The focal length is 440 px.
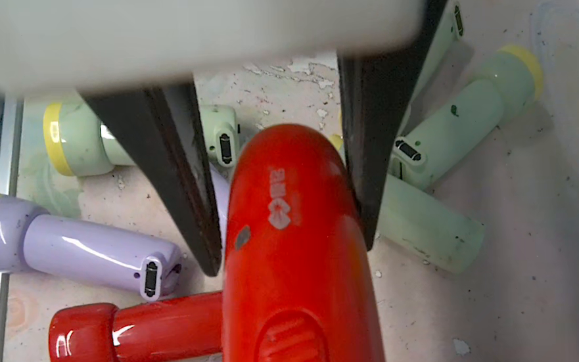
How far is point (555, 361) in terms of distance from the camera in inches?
11.39

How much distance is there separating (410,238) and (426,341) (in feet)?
0.229

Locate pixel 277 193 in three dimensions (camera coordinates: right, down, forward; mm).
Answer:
(-3, 4, 106)

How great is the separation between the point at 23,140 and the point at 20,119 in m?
0.017

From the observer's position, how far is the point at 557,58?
1.278ft

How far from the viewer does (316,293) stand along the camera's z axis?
0.087 meters

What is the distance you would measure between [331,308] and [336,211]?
0.025m

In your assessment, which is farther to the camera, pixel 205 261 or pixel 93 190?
pixel 93 190

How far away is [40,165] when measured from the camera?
13.50 inches

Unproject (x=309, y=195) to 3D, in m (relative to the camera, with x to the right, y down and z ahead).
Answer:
(0.005, 0.004, 0.105)

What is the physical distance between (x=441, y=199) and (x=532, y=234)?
0.240ft

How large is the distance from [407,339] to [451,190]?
11.4 centimetres

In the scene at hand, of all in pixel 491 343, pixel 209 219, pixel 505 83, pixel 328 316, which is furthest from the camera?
pixel 505 83

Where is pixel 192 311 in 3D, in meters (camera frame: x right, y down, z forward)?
(-0.059, 0.076, 0.267)

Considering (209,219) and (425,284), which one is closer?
(209,219)

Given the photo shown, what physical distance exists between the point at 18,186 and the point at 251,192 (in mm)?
294

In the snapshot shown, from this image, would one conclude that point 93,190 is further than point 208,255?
Yes

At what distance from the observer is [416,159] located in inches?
12.16

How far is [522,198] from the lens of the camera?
338mm

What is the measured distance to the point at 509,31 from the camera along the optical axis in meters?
0.400

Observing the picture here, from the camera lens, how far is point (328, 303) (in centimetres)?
8.6

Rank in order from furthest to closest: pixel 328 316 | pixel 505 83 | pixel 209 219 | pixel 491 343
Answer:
1. pixel 505 83
2. pixel 491 343
3. pixel 209 219
4. pixel 328 316

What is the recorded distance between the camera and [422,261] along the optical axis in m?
0.313
